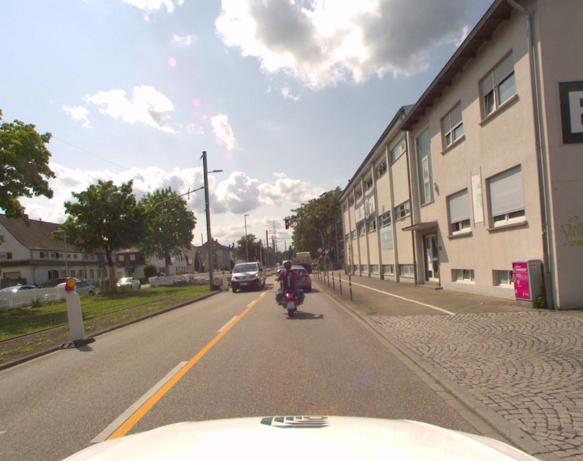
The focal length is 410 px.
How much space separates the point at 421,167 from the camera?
19.1 m

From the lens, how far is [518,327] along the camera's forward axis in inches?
300

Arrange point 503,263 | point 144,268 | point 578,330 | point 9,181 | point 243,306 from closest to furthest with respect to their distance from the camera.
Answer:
1. point 578,330
2. point 503,263
3. point 243,306
4. point 9,181
5. point 144,268

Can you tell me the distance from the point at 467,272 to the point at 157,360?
1175 centimetres

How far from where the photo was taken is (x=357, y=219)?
118ft

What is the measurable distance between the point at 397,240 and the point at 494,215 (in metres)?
11.1

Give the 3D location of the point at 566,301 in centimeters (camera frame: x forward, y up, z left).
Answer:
(927, -159, -621)

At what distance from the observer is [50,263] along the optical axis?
55864mm

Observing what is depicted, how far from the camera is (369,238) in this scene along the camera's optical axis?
31.8 metres

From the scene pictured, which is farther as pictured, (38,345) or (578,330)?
(38,345)

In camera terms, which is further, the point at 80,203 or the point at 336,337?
the point at 80,203

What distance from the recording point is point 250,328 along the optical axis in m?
9.69

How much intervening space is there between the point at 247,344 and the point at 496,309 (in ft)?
20.7

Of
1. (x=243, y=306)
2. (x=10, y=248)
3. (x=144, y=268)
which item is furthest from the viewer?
(x=144, y=268)

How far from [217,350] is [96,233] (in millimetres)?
30269

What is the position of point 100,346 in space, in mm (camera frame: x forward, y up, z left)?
(8861, -2531, 4208)

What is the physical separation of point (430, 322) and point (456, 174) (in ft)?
24.2

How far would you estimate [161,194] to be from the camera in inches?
2046

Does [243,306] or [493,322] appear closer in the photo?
[493,322]

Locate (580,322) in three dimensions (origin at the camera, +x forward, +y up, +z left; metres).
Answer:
(7.58, -1.69, -5.36)

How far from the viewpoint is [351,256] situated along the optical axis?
40.7 metres

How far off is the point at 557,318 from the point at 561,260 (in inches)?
70.7

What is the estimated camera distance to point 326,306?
47.1 ft
